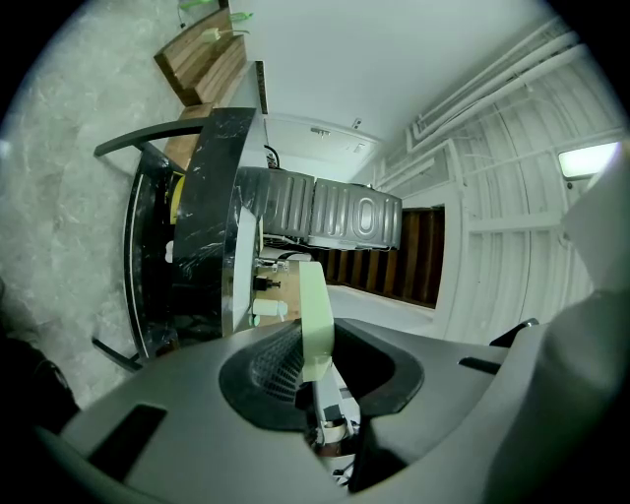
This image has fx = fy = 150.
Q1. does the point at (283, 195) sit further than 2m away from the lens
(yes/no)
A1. no

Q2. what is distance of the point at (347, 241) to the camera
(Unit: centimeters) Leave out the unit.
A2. 124.8

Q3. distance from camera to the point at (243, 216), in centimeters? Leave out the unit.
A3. 46.7

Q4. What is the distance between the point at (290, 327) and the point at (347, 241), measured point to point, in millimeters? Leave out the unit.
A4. 1200

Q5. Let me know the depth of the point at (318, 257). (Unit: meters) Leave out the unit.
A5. 2.919

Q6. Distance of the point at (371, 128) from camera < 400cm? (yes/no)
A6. yes

